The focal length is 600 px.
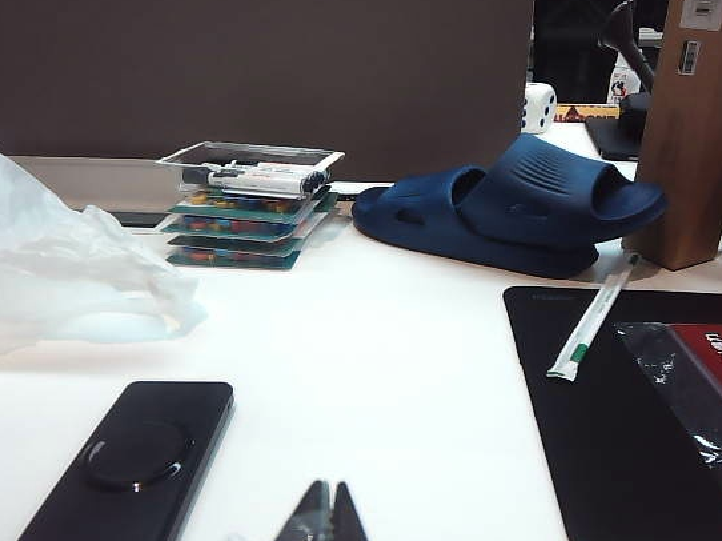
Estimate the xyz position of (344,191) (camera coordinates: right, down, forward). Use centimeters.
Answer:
(-2.1, -10.1, 77.3)

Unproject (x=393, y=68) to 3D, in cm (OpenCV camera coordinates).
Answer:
(3.9, -24.0, 71.3)

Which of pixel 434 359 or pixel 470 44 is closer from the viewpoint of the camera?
pixel 434 359

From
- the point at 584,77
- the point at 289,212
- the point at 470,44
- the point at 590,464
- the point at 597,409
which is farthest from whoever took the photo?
the point at 584,77

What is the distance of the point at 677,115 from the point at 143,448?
0.519 metres

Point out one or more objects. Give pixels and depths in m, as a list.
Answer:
- power bank (128,473): 0.323 m

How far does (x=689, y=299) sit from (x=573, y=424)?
0.721 feet

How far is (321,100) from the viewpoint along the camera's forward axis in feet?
2.421

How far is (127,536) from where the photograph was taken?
290 millimetres

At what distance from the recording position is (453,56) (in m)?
0.701

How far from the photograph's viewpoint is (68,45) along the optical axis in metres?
0.739

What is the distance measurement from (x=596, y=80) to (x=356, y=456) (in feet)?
8.936

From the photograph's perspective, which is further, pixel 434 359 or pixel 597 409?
pixel 434 359

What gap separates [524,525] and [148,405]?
0.229m

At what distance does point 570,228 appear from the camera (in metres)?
0.539

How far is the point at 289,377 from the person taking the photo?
1.418 feet

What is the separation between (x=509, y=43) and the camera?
689 mm

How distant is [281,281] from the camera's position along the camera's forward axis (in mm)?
571
